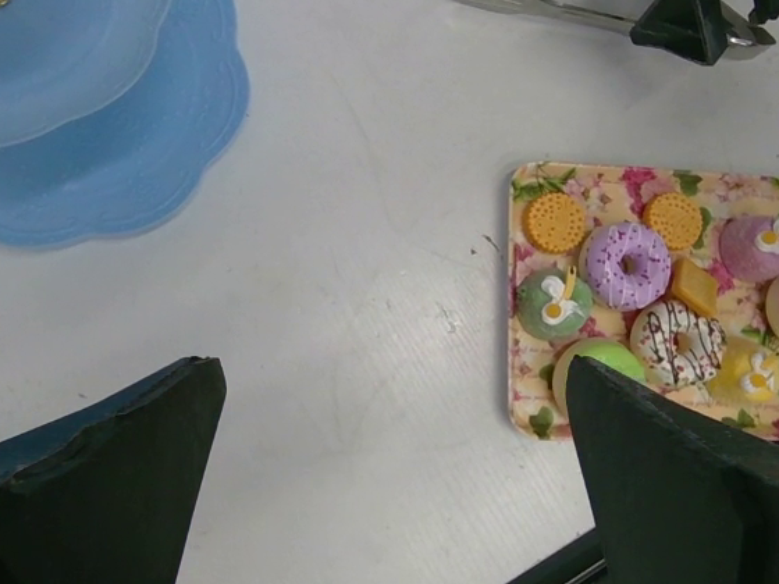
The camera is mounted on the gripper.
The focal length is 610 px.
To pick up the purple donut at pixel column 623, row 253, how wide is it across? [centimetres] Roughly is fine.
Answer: 6 centimetres.
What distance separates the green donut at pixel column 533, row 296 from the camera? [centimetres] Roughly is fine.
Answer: 45 centimetres.
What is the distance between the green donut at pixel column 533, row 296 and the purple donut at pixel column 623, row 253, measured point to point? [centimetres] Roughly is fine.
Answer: 8 centimetres.
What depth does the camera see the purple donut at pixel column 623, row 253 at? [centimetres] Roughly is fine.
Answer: 45 centimetres.
